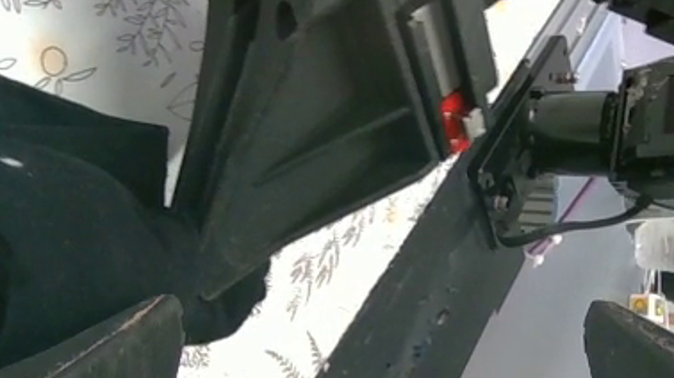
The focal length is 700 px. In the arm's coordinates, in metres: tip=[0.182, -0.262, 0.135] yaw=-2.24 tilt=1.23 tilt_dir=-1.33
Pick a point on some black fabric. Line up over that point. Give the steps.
Black fabric: at (4, 221)
Spot straight below the gripper: (51, 281)
Error right in the image: about -0.034 m
Error up in the image: about 0.019 m
Image right, in the arm's axes = (cos(yaw), sin(yaw)) = (cos(-2.24), sin(-2.24)) = (-0.620, -0.784)
Image up, in the arm's axes = (-sin(yaw), cos(yaw)) = (0.784, -0.620)
Move = error right * image right + error up * image up = -0.034 * (-0.620, -0.784) + 0.019 * (0.784, -0.620) = (0.036, 0.015) m
Target = tip + move = (0.182, -0.262) + (0.036, 0.015) = (0.218, -0.247) m
Length of the move = sqrt(0.036^2 + 0.015^2) = 0.039 m
Already lined up (within 0.02 m)? 0.039 >= 0.02, so no
